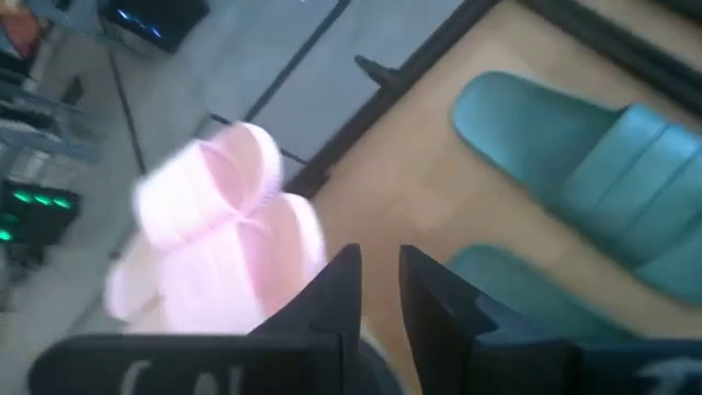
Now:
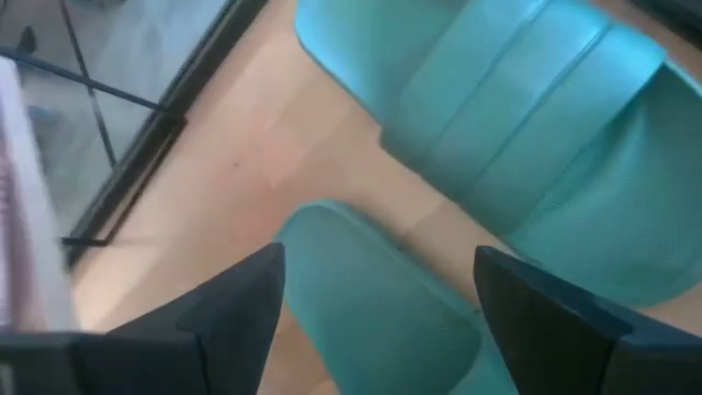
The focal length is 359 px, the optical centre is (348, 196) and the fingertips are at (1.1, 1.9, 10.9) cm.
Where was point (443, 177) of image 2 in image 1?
[603, 228]
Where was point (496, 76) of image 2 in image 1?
[633, 172]
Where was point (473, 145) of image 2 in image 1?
[621, 211]
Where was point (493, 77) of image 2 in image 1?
[631, 172]
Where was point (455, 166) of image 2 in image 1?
[609, 223]
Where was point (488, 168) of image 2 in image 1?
[632, 226]
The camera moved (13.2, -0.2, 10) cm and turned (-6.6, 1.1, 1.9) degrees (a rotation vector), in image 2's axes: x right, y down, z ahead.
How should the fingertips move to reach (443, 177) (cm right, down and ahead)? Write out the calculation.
Same point in image 1: (603, 228)
Lens distortion: small
Corrected for the turn = (603, 228) rotated by (6.6, -1.1, -1.9) degrees = (592, 178)
Shift in x = 592 − 443 = 149 px
Pixels from centre = 592 − 348 = 244 px
Depth = (focal length × move right − pixels from centre × move ahead) / shift = (359 × 13.2 − 244 × 10) / 149 = (4738.8 − 2440) / 149 = 2298.8 / 149 = 15.4 cm
Right of the camera = (x − centre x) × depth / focal length = (443 − 348) × 15.4 / 359 = 4.1 cm
Down from the camera = (y − centre y) × depth / focal length = (177 − 196) × 15.4 / 359 = -0.8 cm
Offset = (right, down, depth) − fingertips = (4.1, -0.8, 15.4) − (1.1, 1.9, 10.9) = (3.0, -2.7, 4.5) cm
Is that point where the fingertips would close? no
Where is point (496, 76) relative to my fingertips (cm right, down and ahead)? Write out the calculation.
Same point in image 1: (633, 172)
Lens distortion: small
Corrected for the turn = (633, 172) rotated by (6.6, -1.1, -1.9) degrees = (625, 121)
Shift in x = 625 − 496 = 129 px
Pixels from centre = 625 − 348 = 277 px
Depth = (focal length × move right − pixels from centre × move ahead) / shift = (359 × 13.2 − 277 × 10) / 129 = (4738.8 − 2770) / 129 = 1968.8 / 129 = 15.3 cm
Right of the camera = (x − centre x) × depth / focal length = (496 − 348) × 15.3 / 359 = 6.3 cm
Down from the camera = (y − centre y) × depth / focal length = (76 − 196) × 15.3 / 359 = -5.1 cm
Offset = (right, down, depth) − fingertips = (6.3, -5.1, 15.3) − (1.1, 1.9, 10.9) = (5.2, -7.0, 4.4) cm
Is that point where the fingertips would close? no
